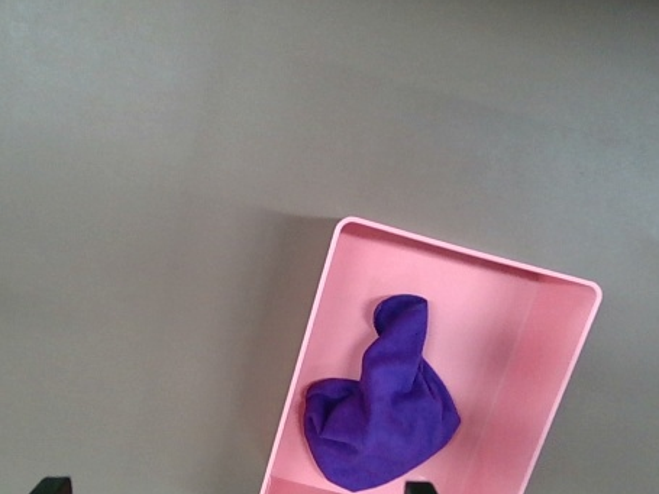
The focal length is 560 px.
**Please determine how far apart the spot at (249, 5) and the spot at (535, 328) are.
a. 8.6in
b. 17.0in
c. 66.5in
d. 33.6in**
b

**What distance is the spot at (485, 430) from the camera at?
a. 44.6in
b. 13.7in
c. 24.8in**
c

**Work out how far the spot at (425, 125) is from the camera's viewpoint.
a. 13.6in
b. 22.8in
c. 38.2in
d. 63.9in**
b

